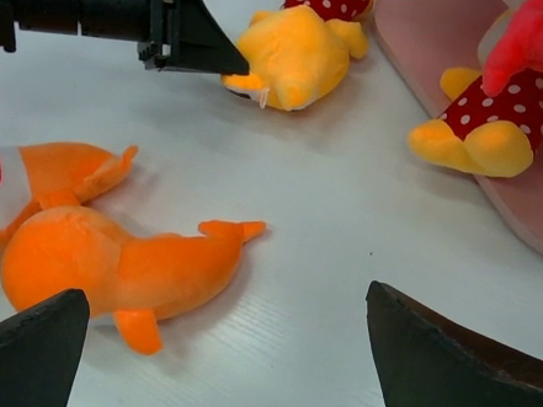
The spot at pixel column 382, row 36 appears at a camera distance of 51 cm.
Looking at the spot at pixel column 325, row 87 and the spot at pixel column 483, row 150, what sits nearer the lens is the spot at pixel column 483, row 150.
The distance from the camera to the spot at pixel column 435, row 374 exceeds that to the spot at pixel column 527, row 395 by 3 cm.
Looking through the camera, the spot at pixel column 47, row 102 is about 57 cm away.
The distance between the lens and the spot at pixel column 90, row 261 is 37 cm.
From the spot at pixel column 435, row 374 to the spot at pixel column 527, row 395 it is 3 cm.
